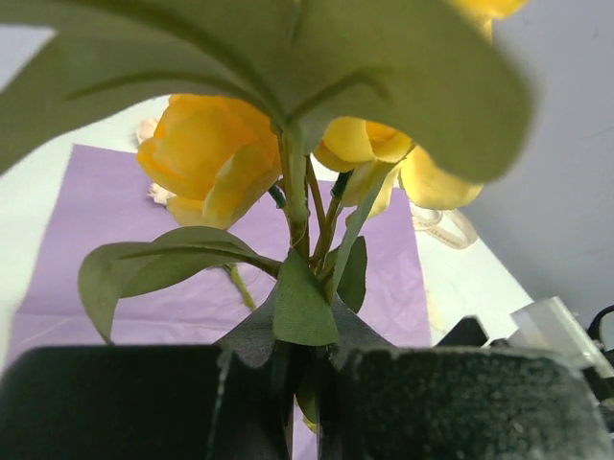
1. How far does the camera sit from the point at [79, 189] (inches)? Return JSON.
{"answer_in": 20.7}
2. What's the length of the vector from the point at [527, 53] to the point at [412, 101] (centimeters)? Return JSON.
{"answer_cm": 66.6}
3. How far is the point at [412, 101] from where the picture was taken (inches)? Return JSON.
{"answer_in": 2.9}
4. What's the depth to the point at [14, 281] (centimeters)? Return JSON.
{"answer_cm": 44.8}
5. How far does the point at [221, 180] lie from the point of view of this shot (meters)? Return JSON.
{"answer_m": 0.108}
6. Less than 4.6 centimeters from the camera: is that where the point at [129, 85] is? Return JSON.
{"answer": false}
